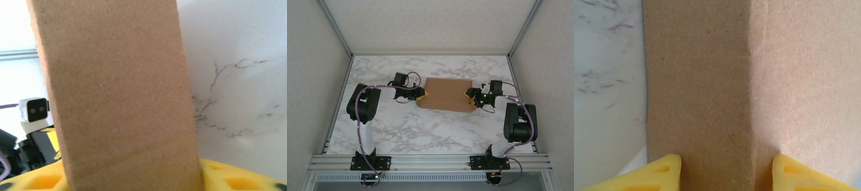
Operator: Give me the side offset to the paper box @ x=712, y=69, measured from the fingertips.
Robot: 0.5 centimetres to the left
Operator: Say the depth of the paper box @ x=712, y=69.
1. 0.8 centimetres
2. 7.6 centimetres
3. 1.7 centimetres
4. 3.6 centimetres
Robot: 2
